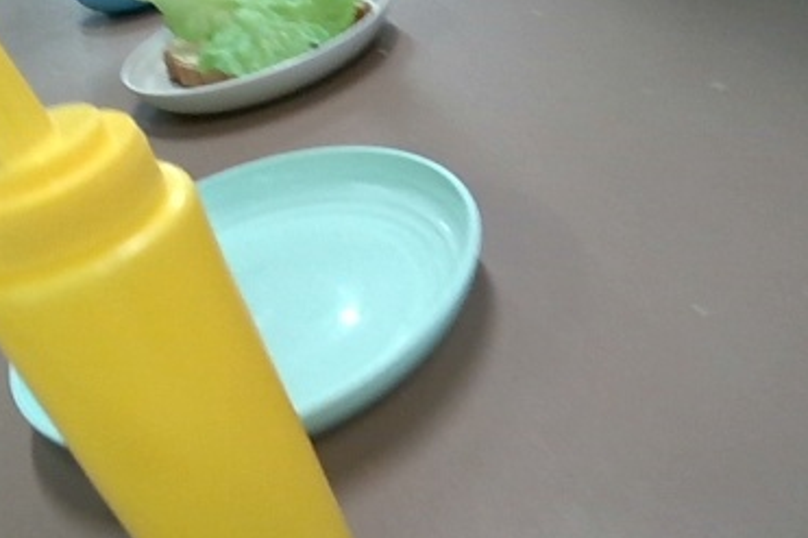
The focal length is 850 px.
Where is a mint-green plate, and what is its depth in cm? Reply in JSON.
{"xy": [351, 242], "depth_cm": 37.7}
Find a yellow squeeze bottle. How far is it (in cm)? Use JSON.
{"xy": [96, 275], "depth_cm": 14.1}
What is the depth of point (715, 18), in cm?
47.8
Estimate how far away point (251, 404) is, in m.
0.170
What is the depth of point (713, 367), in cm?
27.5
